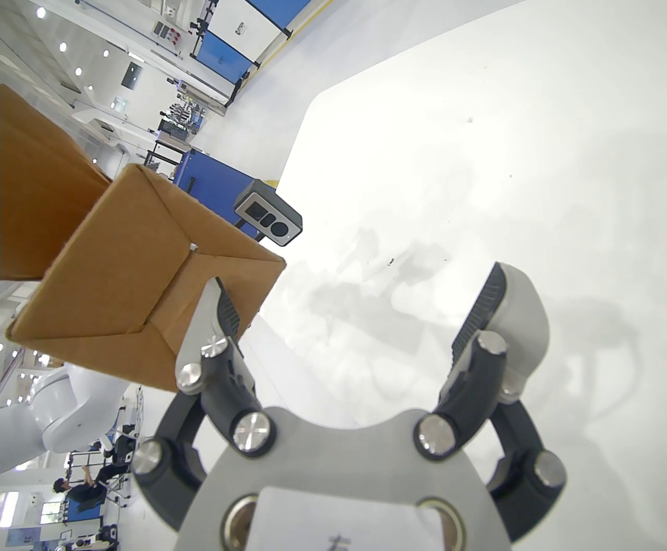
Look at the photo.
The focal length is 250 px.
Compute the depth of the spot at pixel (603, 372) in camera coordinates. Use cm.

18.0 cm

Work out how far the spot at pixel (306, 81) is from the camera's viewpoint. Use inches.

108.3 in

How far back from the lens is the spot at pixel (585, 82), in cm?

23.7 cm

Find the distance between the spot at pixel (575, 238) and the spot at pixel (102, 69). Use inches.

298.7 in

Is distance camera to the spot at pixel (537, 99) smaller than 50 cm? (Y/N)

Y

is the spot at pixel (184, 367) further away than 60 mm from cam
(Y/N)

Y

